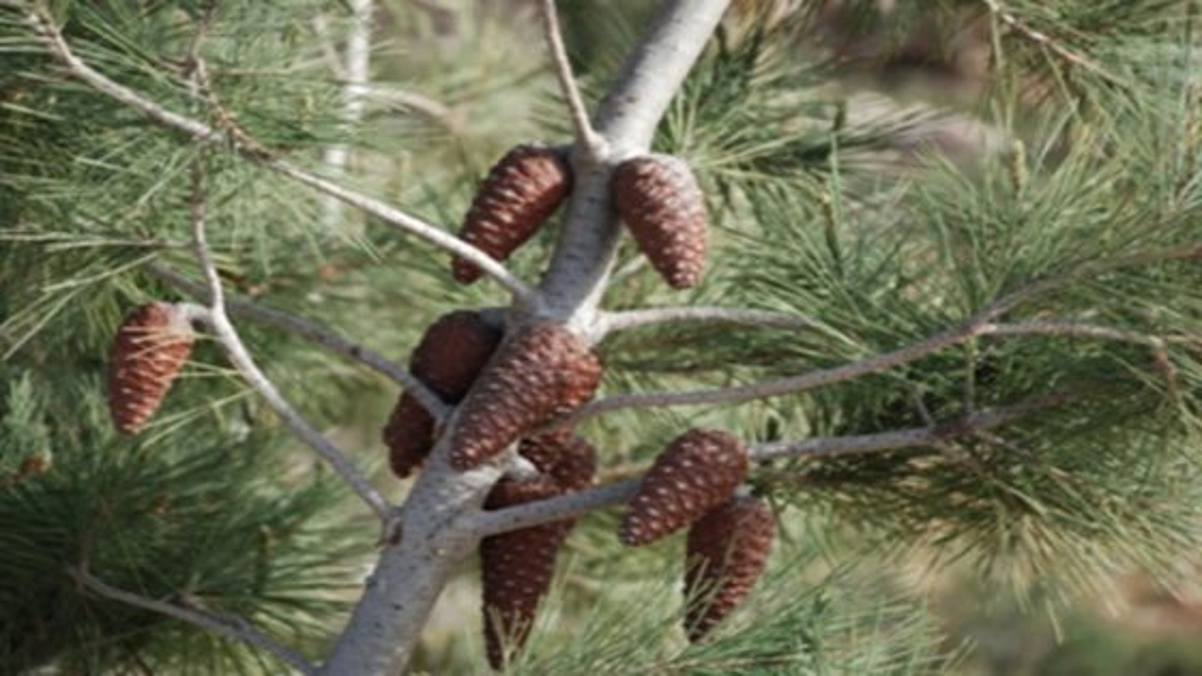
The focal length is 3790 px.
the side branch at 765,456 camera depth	6.3 feet
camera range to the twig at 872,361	6.1 feet
